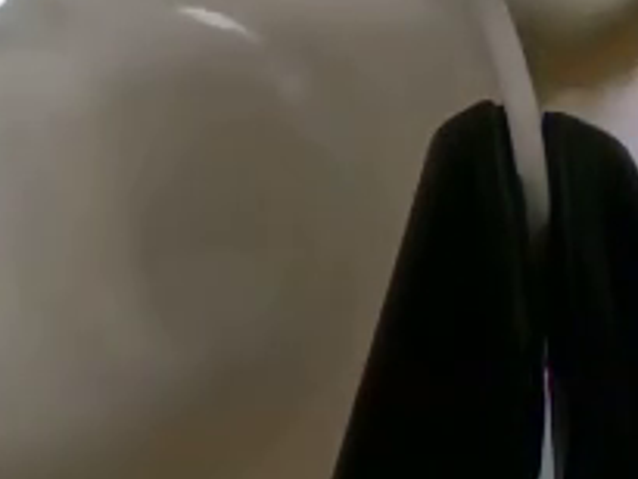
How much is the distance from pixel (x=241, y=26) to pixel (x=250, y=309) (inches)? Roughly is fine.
2
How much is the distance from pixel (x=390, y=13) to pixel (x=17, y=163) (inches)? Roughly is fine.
3
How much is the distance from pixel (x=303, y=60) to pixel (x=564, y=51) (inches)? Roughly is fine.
4
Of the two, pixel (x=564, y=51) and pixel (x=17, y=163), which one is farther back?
pixel (x=564, y=51)
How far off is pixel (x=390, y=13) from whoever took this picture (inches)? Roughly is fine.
6
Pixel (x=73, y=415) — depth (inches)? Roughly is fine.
7
